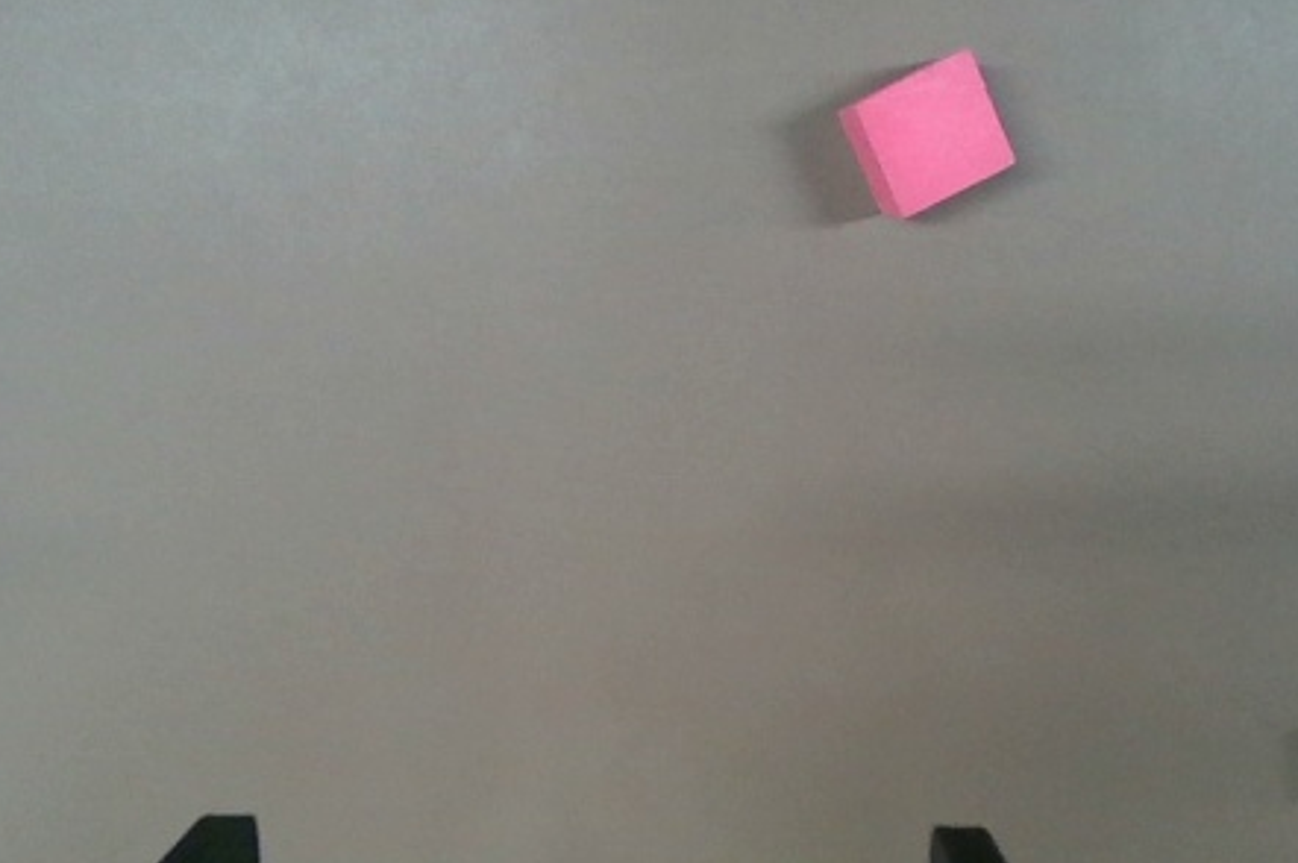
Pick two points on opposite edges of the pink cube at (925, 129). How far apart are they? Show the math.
Real span ≈ 5.8 cm
Endpoints: (901, 81), (957, 191)
Span in pixels = √((957 − 901)² + (191 − 81)²) = 123 px
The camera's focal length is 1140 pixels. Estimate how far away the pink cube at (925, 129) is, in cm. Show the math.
Distance = focal length × real span / span in pixels = 1140 × 5.8 / 123 = 53.8 cm
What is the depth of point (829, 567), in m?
0.653
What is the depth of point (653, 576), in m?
0.657
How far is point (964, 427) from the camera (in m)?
0.631
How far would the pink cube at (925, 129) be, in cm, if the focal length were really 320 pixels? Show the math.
Distance = focal length × real span / span in pixels = 320 × 5.8 / 123 = 15.1 cm
